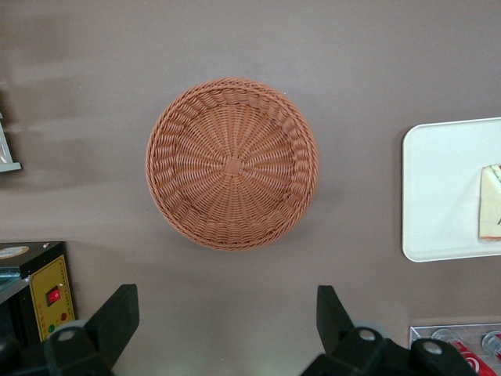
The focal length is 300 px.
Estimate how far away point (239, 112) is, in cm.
53.6
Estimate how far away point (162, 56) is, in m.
0.532
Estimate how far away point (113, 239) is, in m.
0.600
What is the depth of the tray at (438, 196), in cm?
58.7
